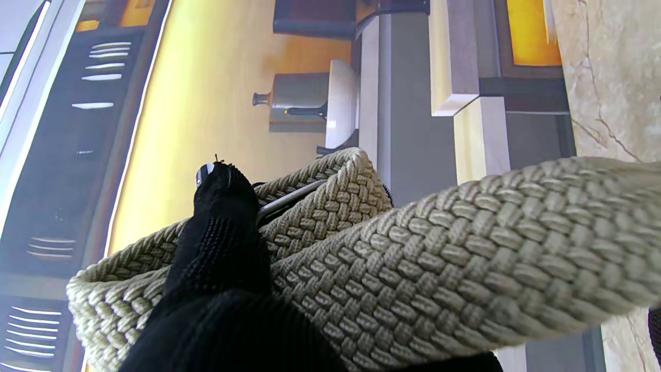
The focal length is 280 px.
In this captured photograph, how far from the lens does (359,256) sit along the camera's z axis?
0.206 feet

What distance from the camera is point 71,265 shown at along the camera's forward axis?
401 millimetres

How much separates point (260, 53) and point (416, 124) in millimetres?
275

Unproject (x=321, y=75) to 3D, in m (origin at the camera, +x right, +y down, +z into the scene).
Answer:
(-0.003, -0.185, 0.435)

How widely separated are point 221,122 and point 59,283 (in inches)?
12.81

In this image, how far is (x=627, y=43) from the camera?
282 millimetres

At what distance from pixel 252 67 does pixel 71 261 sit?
15.55 inches

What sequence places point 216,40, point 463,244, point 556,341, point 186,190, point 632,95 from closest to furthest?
point 463,244
point 632,95
point 556,341
point 186,190
point 216,40

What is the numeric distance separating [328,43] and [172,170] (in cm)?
31.1

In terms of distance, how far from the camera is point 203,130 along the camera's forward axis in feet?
1.43

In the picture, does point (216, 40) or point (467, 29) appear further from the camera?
point (216, 40)

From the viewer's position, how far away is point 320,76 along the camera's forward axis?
43.5 centimetres

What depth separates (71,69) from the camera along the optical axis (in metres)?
0.51

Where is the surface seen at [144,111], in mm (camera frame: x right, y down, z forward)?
(-293, -137, 460)

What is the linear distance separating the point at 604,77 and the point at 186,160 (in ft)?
1.78

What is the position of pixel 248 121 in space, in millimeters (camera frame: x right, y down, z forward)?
(-114, -113, 430)

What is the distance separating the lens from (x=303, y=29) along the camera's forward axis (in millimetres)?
462

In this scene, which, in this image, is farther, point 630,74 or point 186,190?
point 186,190

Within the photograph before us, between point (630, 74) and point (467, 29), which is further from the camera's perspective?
point (467, 29)

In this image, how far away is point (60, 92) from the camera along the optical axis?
498mm

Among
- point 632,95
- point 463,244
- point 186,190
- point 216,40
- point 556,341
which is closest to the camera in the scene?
point 463,244

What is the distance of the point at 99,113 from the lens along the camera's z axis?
472 millimetres

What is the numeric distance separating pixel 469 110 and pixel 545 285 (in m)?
0.41
